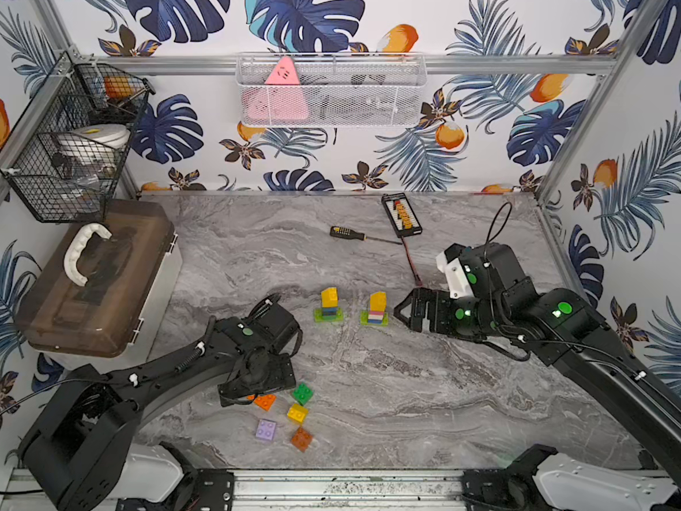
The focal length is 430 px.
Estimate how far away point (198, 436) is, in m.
0.829
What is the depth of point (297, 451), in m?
0.811
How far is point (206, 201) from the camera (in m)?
1.220
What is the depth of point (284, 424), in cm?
84.1
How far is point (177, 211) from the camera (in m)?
1.196
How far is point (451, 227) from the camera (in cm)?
116.2
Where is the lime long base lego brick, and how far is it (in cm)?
(319, 314), 96.6 cm
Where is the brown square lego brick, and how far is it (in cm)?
(302, 439), 81.4 cm
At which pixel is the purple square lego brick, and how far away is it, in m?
(264, 429), 0.822 m
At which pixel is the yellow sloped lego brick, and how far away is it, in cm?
(298, 412), 82.7 cm
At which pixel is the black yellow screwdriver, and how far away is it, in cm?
(335, 230), 111.7 cm
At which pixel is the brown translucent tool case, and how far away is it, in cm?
(106, 259), 85.9 cm
